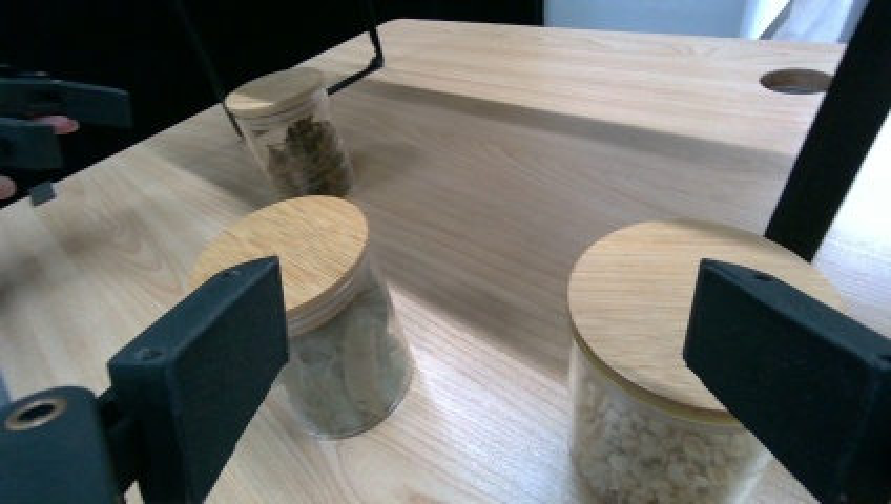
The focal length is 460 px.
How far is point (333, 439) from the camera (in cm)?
20.0
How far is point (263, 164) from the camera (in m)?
0.322
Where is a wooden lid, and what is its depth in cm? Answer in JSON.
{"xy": [307, 229], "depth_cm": 17.4}
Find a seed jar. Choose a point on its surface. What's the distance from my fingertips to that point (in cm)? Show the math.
Where the fingertips would meet: at (480, 278), depth ≈ 11.2 cm
Seed jar: at (345, 376), depth ≈ 17.8 cm
Ahead = object depth - fingertip depth = 17.8 - 11.2 = 6.6 cm
Right of the fingertips ≈ -4.7 cm
Down from the fingertips ≈ 4.3 cm
Straight-line distance = √(ahead² + right² + down²) = √(6.6² + (-4.7)² + 4.3²) = 9.2 cm
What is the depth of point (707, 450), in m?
0.115
